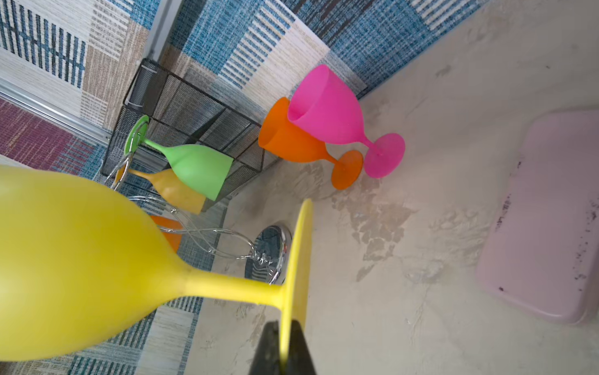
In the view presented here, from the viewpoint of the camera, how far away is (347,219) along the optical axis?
18.48 inches

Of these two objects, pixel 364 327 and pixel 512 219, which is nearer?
pixel 512 219

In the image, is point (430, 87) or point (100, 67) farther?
point (100, 67)

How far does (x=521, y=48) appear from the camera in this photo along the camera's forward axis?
0.356 meters

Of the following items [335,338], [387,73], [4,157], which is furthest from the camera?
[4,157]

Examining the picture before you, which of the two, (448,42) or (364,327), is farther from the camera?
(448,42)

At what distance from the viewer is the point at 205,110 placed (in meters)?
0.702

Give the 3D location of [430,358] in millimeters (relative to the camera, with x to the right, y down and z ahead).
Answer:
(131, 161, 294)

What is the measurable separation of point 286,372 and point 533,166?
296 mm

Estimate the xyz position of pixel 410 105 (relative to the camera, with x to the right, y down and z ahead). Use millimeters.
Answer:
(179, -125, 462)

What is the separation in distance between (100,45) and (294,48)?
0.421 meters

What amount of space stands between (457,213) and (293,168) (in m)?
0.416

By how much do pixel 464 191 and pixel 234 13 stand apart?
1.538 feet

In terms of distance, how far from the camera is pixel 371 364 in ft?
1.106

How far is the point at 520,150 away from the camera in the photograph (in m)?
0.280

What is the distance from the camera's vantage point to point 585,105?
0.927 feet

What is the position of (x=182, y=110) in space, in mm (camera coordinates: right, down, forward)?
(-311, -190, 707)

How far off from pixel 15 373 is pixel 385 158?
0.862 m

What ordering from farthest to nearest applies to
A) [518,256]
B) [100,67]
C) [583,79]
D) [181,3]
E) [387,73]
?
[100,67] > [387,73] > [181,3] > [583,79] > [518,256]

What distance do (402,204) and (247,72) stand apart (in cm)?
41.7

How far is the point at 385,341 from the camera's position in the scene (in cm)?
33.7

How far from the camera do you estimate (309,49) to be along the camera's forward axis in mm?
547

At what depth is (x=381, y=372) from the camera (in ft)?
1.068
